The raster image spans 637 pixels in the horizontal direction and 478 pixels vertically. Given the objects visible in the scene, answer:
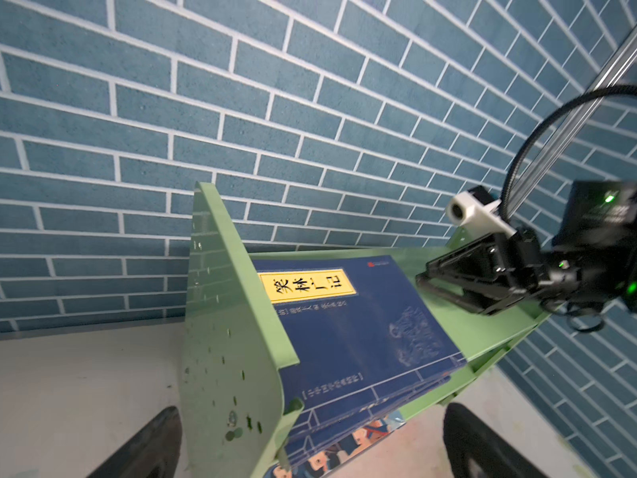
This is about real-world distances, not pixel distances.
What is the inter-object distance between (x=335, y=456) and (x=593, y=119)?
91.7cm

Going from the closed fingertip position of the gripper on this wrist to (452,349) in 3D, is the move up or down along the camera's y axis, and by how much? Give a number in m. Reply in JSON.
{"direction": "down", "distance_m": 0.037}

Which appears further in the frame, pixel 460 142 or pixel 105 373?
pixel 460 142

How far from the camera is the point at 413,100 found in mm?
496

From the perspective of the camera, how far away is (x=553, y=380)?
0.713 m

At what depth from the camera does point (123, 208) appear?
38.4cm

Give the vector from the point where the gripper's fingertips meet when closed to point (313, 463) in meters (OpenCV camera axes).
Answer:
(-0.001, 0.168, 0.184)

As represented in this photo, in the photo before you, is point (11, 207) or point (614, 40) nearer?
point (11, 207)

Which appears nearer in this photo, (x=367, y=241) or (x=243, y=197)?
(x=243, y=197)

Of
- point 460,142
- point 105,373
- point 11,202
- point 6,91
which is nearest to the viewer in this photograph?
point 6,91

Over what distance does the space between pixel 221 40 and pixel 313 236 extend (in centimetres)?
34.2

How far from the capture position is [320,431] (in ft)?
0.509

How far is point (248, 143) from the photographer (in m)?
0.413

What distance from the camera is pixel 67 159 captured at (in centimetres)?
32.6

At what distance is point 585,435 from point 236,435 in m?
0.934

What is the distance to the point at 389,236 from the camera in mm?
696

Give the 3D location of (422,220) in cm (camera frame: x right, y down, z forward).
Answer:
(27.1, -4.0, 71.6)

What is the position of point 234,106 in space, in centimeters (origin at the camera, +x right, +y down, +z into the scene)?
(-11.6, -16.6, 37.7)

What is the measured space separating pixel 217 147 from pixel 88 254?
24.9 cm

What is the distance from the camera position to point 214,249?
196mm

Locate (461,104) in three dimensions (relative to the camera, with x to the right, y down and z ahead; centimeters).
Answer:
(27.5, -23.8, 54.6)

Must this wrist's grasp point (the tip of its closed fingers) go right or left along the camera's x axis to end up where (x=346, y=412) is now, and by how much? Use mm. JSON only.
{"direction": "right", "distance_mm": 22}

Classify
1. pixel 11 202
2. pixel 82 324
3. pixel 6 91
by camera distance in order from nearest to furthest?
pixel 6 91
pixel 11 202
pixel 82 324

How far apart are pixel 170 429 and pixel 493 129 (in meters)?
0.755

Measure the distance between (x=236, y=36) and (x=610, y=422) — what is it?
104.9cm

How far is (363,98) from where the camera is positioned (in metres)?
0.453

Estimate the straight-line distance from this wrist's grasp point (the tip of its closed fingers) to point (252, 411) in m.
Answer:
0.073
